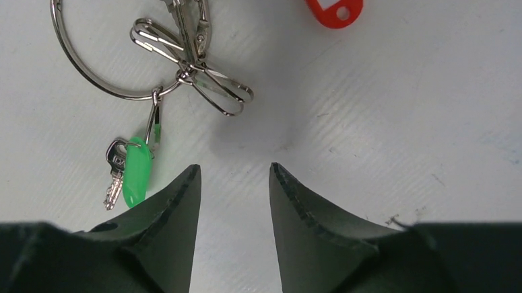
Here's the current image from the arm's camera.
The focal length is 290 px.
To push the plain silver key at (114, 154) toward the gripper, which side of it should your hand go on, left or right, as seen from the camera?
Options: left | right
left

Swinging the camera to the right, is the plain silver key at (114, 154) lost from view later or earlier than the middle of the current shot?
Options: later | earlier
earlier

